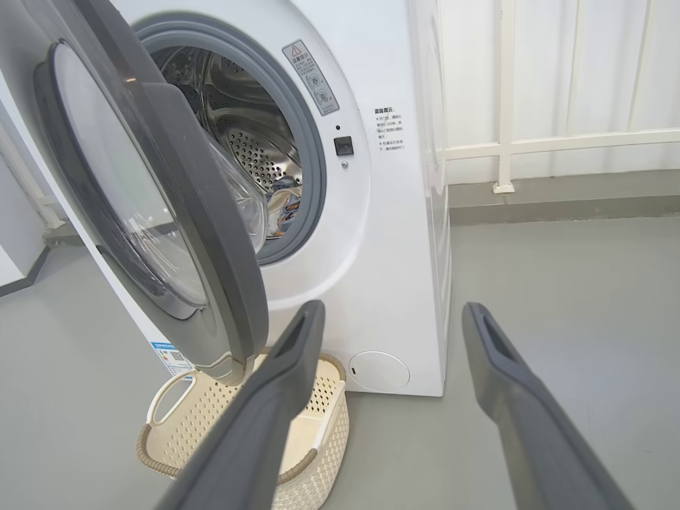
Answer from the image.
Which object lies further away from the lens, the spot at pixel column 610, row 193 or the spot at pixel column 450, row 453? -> The spot at pixel column 610, row 193
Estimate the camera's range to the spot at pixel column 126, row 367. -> 902 mm
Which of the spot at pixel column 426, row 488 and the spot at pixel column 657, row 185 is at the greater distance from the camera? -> The spot at pixel column 657, row 185
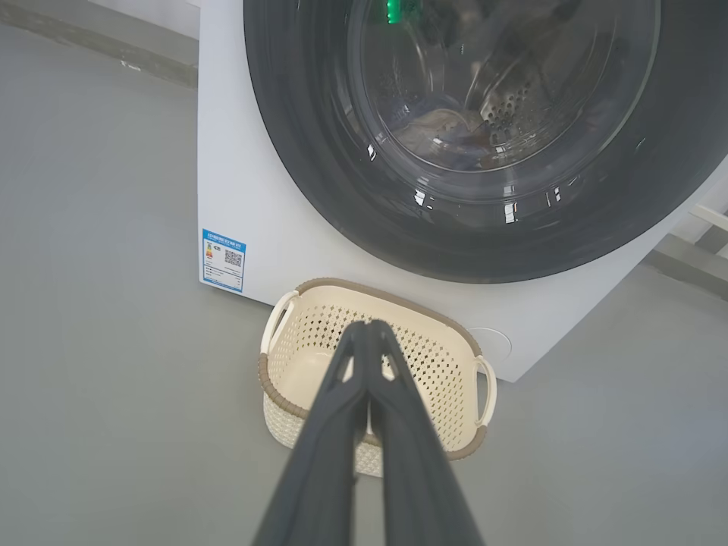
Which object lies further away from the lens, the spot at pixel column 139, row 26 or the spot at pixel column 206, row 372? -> The spot at pixel column 139, row 26
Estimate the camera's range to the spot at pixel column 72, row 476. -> 397 mm
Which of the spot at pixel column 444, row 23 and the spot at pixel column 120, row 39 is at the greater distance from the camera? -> The spot at pixel column 120, row 39
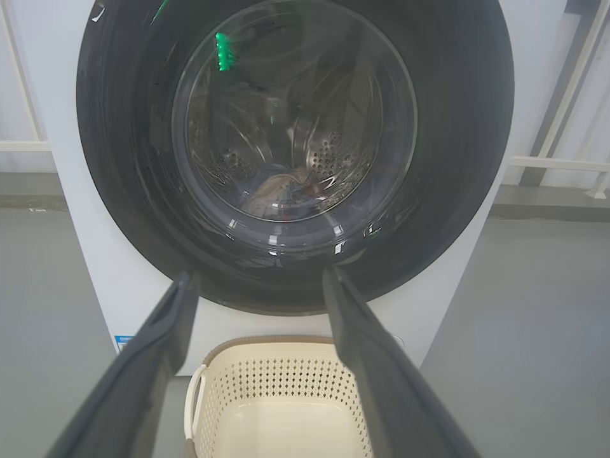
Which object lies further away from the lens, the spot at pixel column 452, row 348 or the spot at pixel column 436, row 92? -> The spot at pixel column 452, row 348
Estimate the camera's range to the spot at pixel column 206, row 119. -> 378 mm
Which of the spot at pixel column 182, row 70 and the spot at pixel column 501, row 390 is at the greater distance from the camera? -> The spot at pixel column 501, row 390
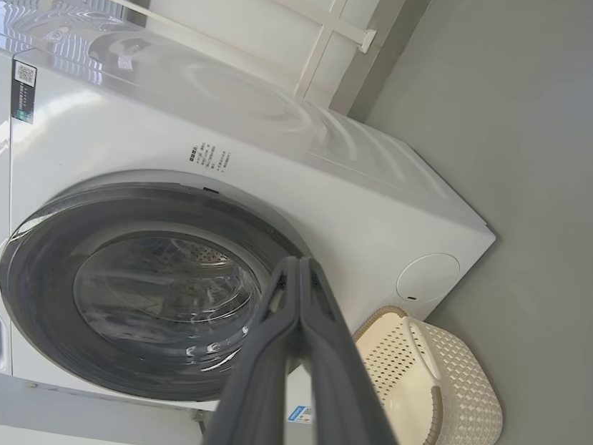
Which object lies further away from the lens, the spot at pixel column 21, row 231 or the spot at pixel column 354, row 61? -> The spot at pixel column 354, row 61
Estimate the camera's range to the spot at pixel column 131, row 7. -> 1007 mm
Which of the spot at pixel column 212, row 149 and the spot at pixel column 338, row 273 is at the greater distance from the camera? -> The spot at pixel column 338, row 273
